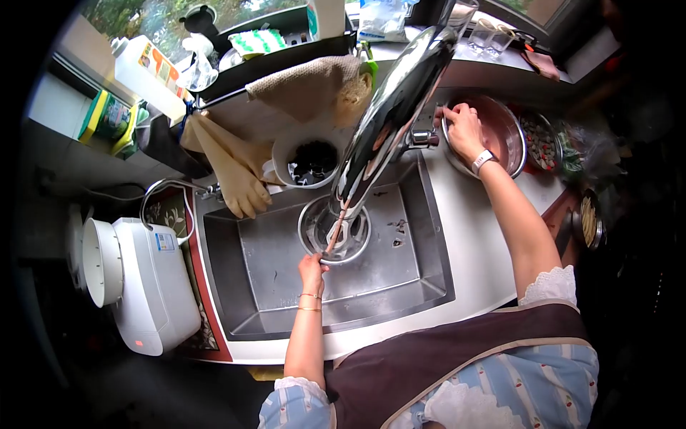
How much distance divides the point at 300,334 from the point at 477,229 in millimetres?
505

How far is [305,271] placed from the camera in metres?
0.517

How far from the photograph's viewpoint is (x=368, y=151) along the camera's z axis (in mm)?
129

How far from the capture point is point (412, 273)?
0.710 metres

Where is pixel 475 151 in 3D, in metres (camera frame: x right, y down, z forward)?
(0.230, -0.113, 0.349)

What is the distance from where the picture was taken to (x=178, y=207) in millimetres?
519

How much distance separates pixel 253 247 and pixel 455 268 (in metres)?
0.656

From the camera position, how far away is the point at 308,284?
0.495 metres

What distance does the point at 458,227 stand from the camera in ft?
1.705

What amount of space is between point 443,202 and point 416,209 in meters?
0.217

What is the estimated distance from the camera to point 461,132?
0.364 meters

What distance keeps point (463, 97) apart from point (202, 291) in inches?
35.17

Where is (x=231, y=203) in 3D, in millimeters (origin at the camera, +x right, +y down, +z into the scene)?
(-285, -23, 470)

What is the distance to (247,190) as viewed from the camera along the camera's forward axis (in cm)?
48.2

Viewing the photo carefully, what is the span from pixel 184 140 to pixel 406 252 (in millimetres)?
723

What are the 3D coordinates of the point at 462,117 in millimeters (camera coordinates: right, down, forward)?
(223, -191, 374)

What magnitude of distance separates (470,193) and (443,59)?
503mm

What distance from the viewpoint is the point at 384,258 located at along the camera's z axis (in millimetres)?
724
